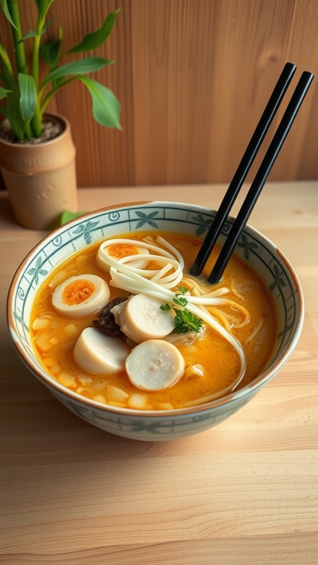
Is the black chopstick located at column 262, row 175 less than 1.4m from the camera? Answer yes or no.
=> yes
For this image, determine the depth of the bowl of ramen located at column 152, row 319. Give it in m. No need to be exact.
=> 0.53m
